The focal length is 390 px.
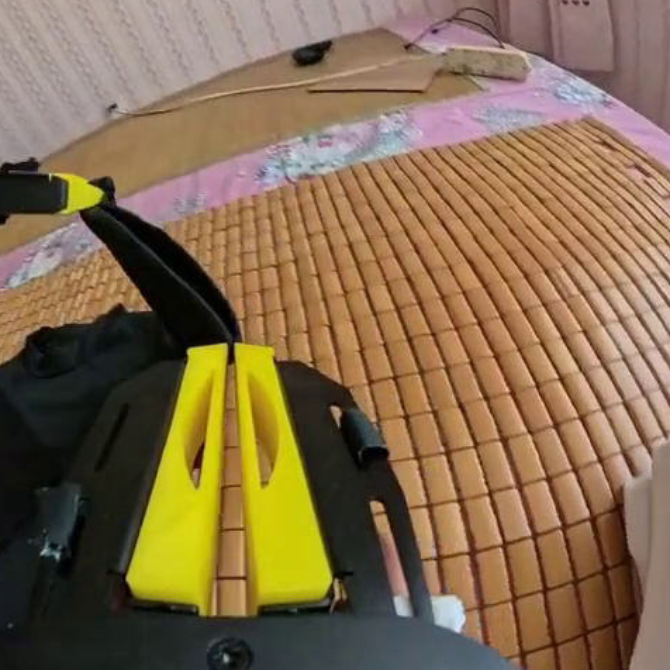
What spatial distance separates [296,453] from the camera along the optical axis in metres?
0.08

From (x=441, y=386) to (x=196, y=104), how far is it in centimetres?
119.8

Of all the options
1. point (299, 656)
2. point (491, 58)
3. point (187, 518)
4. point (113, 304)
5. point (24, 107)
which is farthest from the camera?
point (24, 107)

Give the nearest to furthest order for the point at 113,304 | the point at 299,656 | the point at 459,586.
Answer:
the point at 299,656 < the point at 459,586 < the point at 113,304

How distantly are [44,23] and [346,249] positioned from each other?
63.08 inches

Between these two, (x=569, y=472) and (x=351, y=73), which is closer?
(x=569, y=472)

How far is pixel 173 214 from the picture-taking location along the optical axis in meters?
0.66

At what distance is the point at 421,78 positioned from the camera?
842mm

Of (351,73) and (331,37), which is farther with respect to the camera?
(331,37)

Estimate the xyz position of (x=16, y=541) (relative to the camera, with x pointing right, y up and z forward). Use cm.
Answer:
(-33.8, -23.3, 30.0)

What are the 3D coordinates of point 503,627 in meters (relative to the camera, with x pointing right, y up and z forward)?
(0.130, -0.195, 0.223)

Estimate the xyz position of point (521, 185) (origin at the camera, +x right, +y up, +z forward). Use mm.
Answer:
(269, 204, 516)

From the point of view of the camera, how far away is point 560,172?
0.52 meters

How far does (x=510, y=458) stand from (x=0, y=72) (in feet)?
6.57

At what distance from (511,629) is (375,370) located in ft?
0.81

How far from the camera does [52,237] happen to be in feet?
2.48

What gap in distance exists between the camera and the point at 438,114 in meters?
0.70

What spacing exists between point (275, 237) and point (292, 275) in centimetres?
9.2

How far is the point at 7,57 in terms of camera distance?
3.200 feet

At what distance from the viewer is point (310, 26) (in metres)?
1.27

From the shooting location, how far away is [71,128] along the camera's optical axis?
129.4 centimetres

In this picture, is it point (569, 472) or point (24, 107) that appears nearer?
point (569, 472)

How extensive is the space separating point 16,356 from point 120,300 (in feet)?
0.68
